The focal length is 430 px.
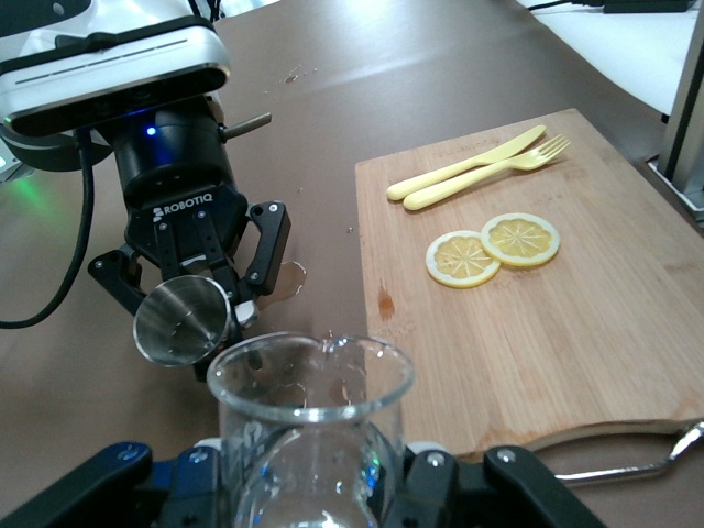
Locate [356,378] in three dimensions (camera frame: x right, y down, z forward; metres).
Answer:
(0.001, 0.034, 0.127)

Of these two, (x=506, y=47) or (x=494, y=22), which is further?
(x=494, y=22)

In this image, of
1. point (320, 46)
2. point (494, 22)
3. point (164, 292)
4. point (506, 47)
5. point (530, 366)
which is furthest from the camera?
point (320, 46)

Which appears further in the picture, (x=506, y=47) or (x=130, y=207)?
(x=506, y=47)

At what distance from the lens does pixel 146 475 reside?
0.343 ft

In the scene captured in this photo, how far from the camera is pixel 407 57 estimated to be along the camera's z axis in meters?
0.702

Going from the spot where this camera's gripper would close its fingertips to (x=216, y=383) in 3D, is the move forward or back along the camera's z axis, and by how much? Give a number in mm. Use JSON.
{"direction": "back", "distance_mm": 57}

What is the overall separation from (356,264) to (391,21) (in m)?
0.688

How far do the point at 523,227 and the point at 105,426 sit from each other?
36.9 centimetres

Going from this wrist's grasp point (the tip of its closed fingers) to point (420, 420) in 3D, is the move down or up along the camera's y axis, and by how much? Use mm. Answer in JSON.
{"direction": "down", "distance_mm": 33}

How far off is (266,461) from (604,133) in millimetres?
457

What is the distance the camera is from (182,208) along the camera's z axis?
0.261 meters

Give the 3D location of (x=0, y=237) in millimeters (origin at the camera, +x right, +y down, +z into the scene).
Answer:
(-535, -44, 637)

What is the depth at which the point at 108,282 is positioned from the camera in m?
0.249

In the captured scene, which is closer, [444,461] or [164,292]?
[444,461]

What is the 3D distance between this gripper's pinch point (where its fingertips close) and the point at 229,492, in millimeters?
70

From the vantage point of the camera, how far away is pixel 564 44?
1.931 ft

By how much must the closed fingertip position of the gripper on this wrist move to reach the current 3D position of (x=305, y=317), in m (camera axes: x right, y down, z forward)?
(-0.031, -0.016, 0.197)

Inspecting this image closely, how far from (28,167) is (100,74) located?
80.7 cm

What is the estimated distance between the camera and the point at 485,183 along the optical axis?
0.393 m

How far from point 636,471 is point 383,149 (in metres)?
0.405

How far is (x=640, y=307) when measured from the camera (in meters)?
0.268

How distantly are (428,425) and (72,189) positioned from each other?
2.329 feet

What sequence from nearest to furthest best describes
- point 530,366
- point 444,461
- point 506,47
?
point 444,461, point 530,366, point 506,47

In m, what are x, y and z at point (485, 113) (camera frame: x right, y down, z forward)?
(0.158, -0.184, 0.513)

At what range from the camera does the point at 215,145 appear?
0.885ft

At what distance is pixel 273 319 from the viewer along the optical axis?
1.214ft
